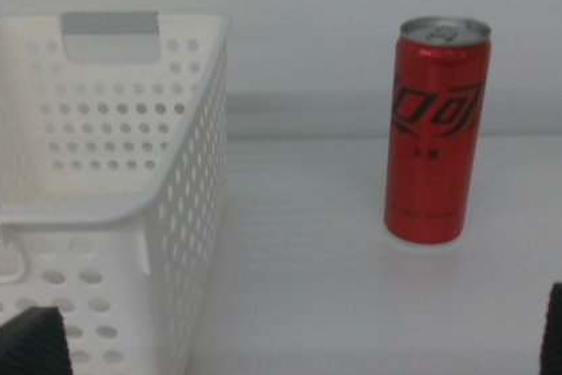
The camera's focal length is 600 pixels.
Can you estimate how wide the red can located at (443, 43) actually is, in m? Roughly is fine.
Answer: Approx. 0.05 metres.
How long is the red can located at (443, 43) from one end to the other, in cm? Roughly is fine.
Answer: Approx. 15 centimetres.
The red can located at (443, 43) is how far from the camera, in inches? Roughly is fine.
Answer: Approx. 14 inches.
